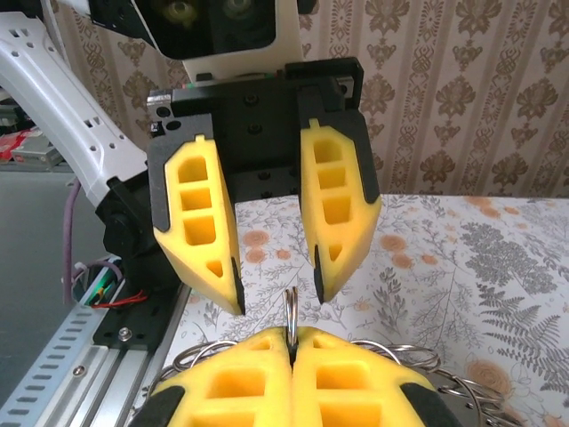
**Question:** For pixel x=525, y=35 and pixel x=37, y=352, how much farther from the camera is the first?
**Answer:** roughly 19.7 cm

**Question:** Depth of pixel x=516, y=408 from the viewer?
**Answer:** roughly 31.0 cm

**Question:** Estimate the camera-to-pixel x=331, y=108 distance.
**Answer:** roughly 14.1 cm

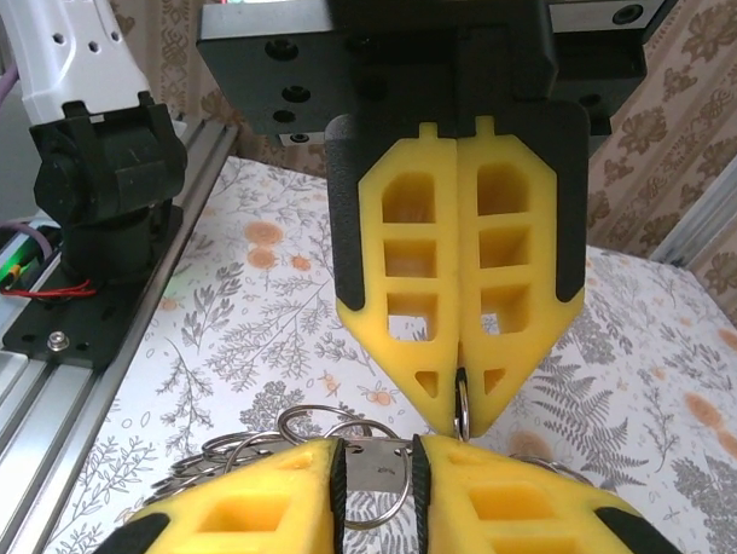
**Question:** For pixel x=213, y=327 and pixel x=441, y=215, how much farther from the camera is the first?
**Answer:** roughly 29.9 cm

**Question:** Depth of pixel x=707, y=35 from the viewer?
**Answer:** roughly 57.9 cm

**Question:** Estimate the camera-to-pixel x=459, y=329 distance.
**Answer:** roughly 9.6 cm

